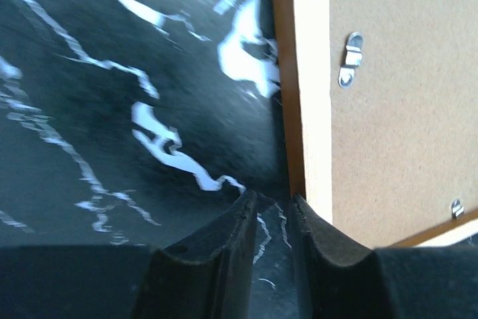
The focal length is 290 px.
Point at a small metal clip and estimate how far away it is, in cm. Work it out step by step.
Location: (352, 58)
Edges: (345, 87), (358, 33)
Apparent span = sqrt((358 - 345)^2 + (87 - 33)^2) = 56 px
True span ≈ 2.6 cm
Distance from the camera = focal length * true span / apparent span = 290 * 2.6 / 56 = 13.5 cm
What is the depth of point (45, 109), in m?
0.103
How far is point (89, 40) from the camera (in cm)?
10.0
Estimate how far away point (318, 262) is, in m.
0.063
